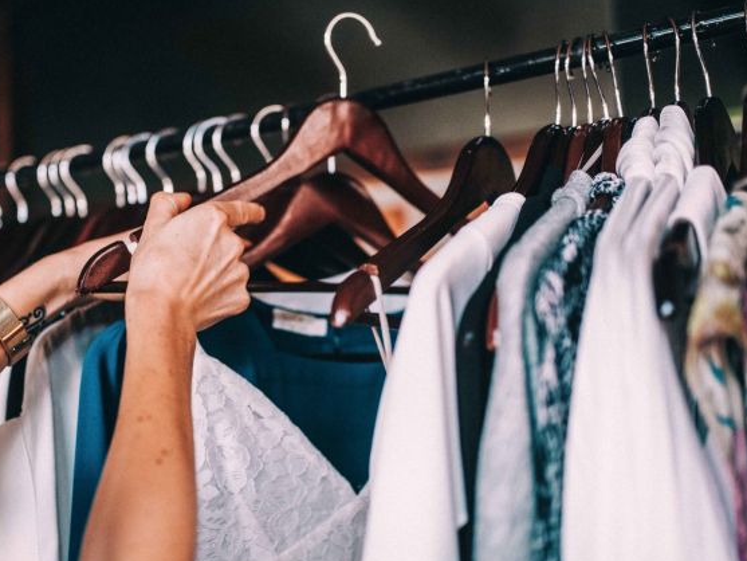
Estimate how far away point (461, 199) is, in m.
0.737
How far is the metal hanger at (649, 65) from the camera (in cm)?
78.5
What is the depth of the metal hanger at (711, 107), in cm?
71.7
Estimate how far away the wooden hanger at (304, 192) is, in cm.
91.9
